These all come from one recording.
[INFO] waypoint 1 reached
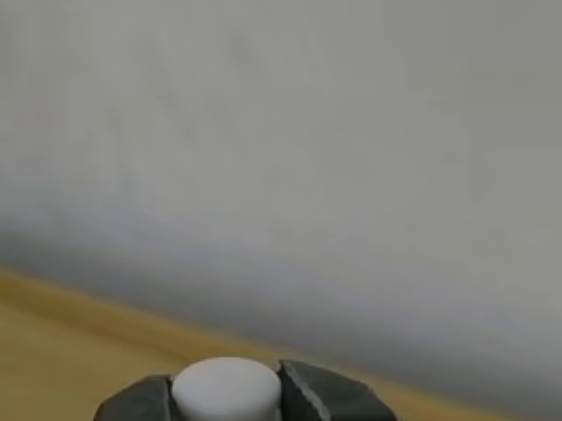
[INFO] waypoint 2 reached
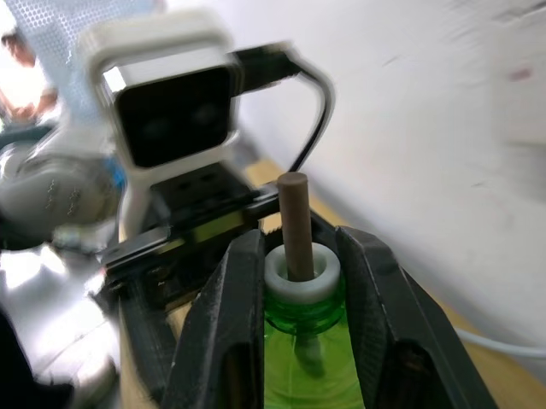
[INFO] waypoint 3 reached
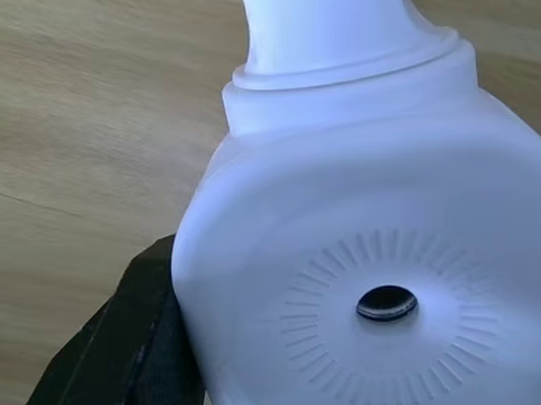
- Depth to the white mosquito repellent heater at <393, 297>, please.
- 7.8 centimeters
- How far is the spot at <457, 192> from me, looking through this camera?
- 6.5 centimeters
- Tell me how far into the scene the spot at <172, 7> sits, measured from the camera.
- 10.4 centimeters
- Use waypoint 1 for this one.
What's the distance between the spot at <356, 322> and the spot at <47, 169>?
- 10.1 centimeters
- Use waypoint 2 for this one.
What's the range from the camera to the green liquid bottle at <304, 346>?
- 9.0 centimeters
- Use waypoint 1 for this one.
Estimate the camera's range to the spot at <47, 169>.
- 23.9 centimeters
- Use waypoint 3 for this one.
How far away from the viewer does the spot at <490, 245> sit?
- 6.7 centimeters
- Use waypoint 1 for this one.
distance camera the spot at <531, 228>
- 22.2 centimeters
